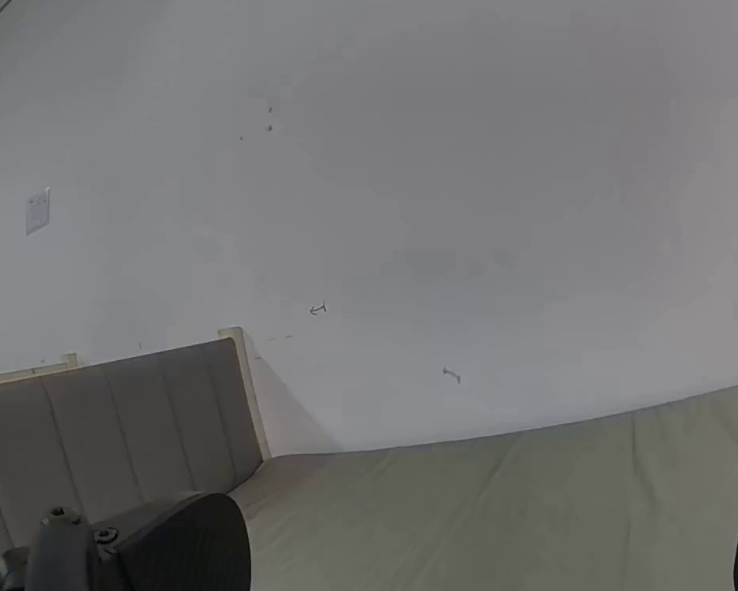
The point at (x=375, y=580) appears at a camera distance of 55 centimetres.
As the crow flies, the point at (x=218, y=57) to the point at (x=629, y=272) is 143 centimetres.
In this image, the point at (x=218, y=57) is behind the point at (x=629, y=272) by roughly 38 centimetres.
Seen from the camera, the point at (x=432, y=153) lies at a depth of 111 centimetres.
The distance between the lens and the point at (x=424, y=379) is 114 centimetres.
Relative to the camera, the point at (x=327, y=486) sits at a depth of 96 centimetres.
